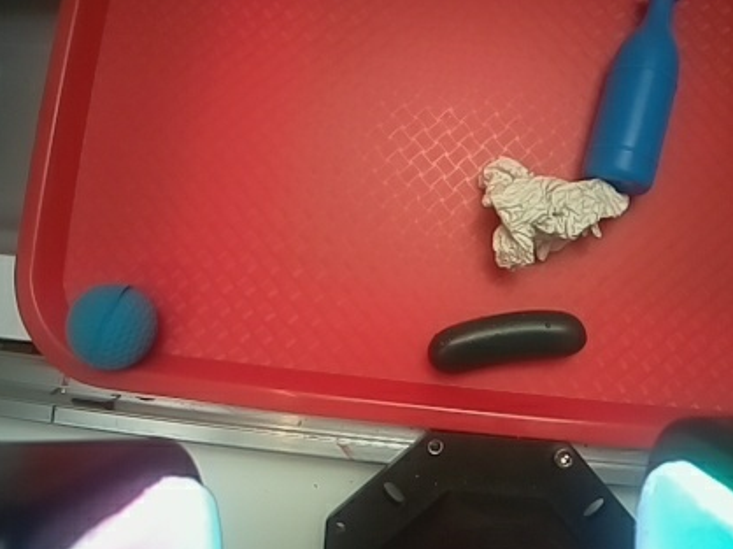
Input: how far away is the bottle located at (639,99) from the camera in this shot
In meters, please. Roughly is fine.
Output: It's roughly 0.27m from the lens.
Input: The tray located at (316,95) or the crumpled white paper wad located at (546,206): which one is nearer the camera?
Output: The crumpled white paper wad is nearer.
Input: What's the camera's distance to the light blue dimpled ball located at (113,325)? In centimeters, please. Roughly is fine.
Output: The light blue dimpled ball located at (113,325) sits about 26cm away.
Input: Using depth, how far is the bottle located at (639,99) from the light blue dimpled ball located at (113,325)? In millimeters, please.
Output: Around 263mm, point to point.
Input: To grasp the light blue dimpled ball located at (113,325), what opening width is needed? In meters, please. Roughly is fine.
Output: About 0.04m.
